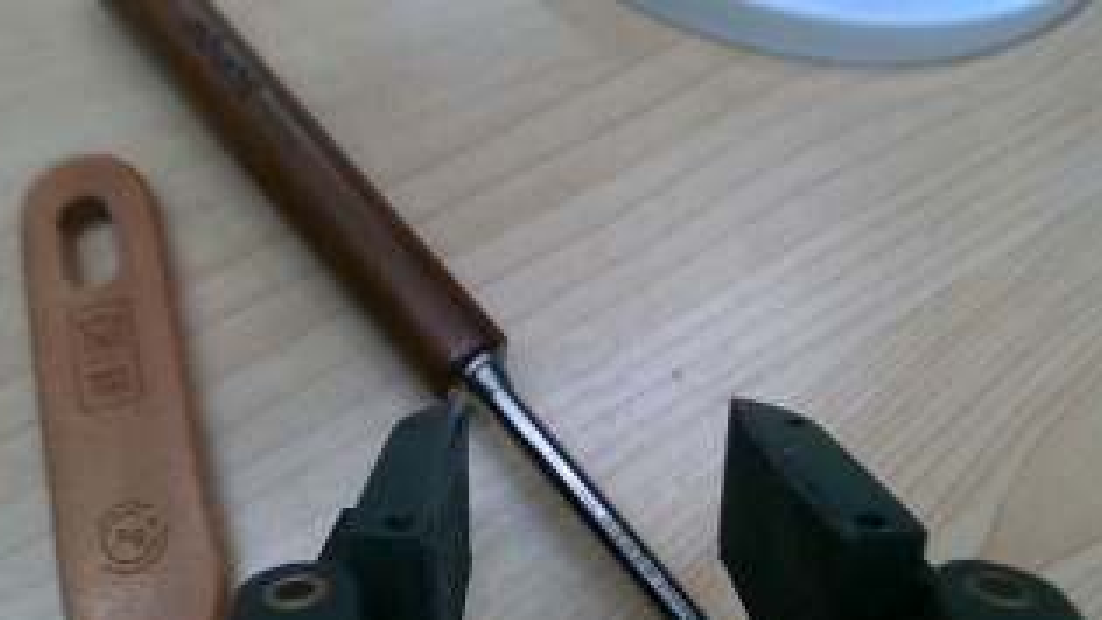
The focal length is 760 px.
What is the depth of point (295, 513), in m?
0.137
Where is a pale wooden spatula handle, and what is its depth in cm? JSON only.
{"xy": [117, 404], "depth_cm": 13.2}
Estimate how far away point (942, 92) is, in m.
0.183
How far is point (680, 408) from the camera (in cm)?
15.1
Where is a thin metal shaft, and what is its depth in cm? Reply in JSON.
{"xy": [624, 551], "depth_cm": 12.9}
